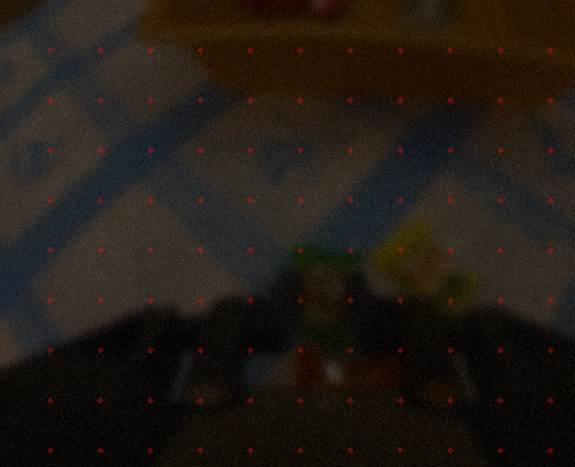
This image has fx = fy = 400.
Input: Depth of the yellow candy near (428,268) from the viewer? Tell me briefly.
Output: 6.5 inches, roughly.
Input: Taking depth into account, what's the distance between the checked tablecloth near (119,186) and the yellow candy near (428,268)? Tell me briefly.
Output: Approximately 6.4 inches.
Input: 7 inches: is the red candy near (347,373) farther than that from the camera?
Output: no
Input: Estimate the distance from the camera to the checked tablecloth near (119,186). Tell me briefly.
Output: Looks like 8.0 inches.
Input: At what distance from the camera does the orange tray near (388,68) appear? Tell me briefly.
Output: Estimated at 7.5 inches.
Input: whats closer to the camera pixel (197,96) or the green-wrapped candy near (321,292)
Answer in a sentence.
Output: Pretty sure it's the green-wrapped candy near (321,292).
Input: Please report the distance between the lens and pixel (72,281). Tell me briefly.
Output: 7.1 inches or so.
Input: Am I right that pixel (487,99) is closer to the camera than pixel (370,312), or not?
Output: no
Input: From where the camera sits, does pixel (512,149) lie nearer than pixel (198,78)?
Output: yes
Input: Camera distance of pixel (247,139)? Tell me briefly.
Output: Estimated at 8.3 inches.
